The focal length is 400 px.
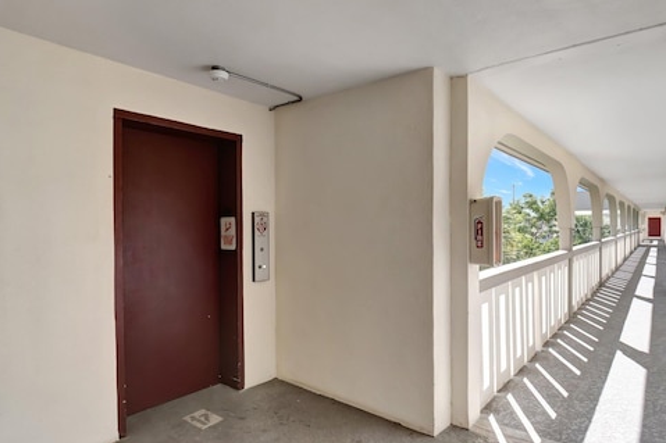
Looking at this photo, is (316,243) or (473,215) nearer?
(473,215)

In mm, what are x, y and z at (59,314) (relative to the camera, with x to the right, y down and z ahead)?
(-1678, 574, 2471)

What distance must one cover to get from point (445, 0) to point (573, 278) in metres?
5.52

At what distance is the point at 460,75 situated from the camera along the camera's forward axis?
2882mm

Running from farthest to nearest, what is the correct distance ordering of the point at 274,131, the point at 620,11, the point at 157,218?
1. the point at 274,131
2. the point at 157,218
3. the point at 620,11

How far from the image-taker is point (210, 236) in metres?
3.62

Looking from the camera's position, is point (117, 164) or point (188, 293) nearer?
point (117, 164)

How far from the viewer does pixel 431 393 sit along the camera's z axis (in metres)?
2.71

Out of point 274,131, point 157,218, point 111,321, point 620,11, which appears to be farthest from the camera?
point 274,131

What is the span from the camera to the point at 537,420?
289 cm

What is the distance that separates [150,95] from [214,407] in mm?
2460

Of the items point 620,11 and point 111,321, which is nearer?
point 620,11

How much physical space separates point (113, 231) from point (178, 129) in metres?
0.93

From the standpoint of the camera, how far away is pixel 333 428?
2.85 meters

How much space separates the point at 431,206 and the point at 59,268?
7.93ft

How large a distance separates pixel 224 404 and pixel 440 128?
9.02 ft

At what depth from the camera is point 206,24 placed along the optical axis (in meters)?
2.19

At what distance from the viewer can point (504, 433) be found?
2718 mm

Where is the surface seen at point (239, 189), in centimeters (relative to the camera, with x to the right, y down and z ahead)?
(-82, -28, 353)

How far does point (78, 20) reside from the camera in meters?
2.17

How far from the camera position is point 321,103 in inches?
135

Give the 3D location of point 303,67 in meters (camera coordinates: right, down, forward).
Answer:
(-0.20, -1.07, 2.79)

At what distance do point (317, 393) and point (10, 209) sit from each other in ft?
8.44
